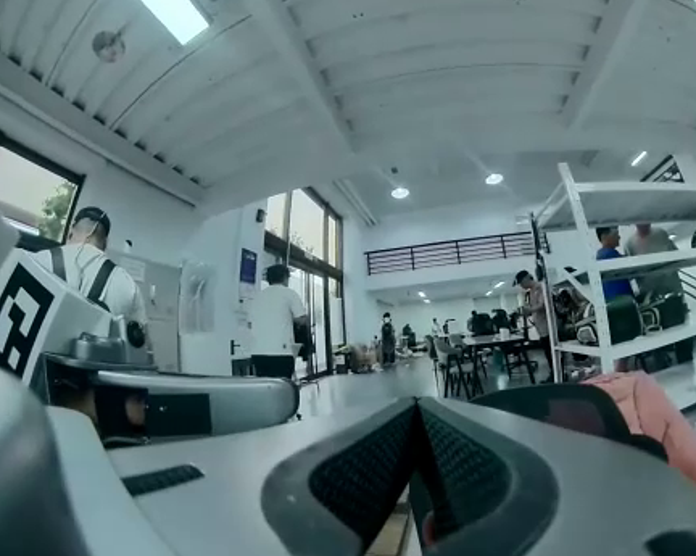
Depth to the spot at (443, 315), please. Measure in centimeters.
557.3 centimeters
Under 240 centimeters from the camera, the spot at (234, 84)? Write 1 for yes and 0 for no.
1
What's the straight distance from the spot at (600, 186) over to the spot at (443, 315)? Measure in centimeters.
512.7 centimeters
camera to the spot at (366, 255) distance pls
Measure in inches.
236.8 inches
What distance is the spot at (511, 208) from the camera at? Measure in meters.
4.725 meters
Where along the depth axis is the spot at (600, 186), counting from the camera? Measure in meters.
0.763 meters
